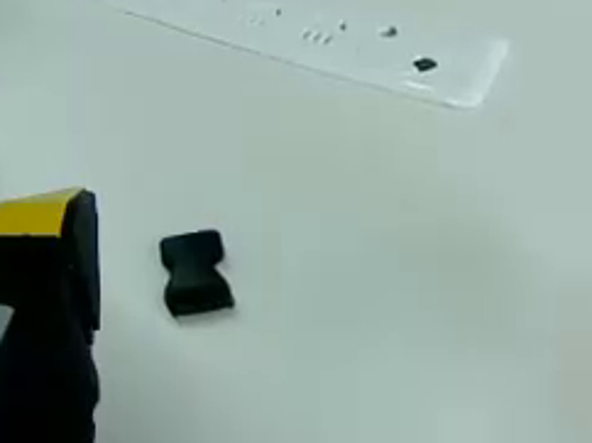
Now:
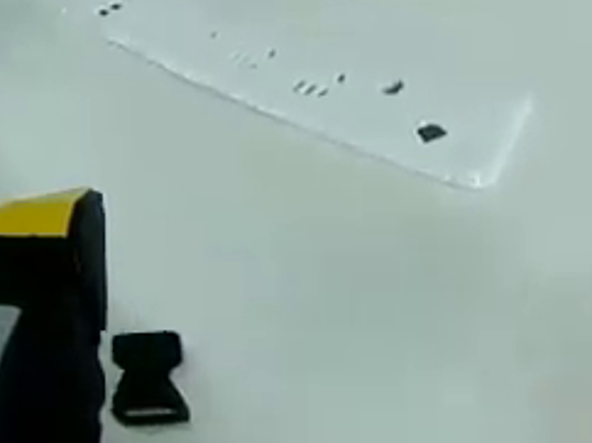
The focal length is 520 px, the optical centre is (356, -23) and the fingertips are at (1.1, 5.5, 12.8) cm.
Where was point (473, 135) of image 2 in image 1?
[459, 65]
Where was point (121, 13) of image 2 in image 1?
out of view
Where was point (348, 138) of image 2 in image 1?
[348, 72]
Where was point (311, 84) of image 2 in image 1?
[317, 33]
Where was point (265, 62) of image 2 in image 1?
[272, 19]
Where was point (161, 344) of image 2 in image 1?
[204, 241]
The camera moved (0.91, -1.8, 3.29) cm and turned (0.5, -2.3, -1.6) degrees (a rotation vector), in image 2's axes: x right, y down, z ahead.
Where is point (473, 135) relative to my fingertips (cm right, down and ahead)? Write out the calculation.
In image 1: (459, 65)
Lens distortion: too large to triangulate
Depth ≈ 19.3 cm
Right of the camera ≈ 4.6 cm
Down from the camera ≈ 6.2 cm
Offset = (right, down, depth) − fingertips = (4.6, 6.2, 19.3) − (1.1, 5.5, 12.8) = (3.5, 0.7, 6.5) cm
Between the fingers? no
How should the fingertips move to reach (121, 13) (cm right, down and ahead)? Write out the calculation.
In image 1: out of view, so can't triangulate
Depth ≈ 31.0 cm
Right of the camera ≈ -15.2 cm
Down from the camera ≈ 2.3 cm
Offset = (right, down, depth) − fingertips = (-15.2, 2.3, 31.0) − (1.1, 5.5, 12.8) = (-16.3, -3.2, 18.2) cm
Between the fingers? no
